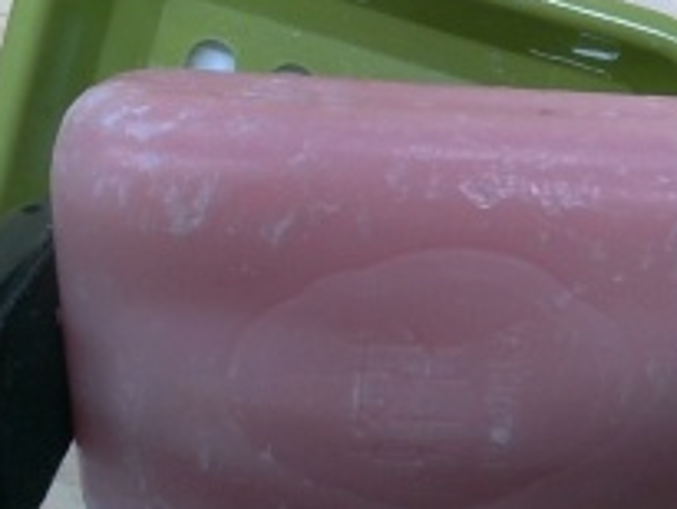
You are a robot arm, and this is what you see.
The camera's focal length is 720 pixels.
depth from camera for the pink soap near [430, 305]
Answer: 6.8 cm
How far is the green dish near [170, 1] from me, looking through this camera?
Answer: 14.4 cm
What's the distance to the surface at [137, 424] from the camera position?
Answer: 7.6 cm
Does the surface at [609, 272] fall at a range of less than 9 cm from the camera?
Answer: Yes
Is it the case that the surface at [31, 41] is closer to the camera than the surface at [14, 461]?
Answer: No
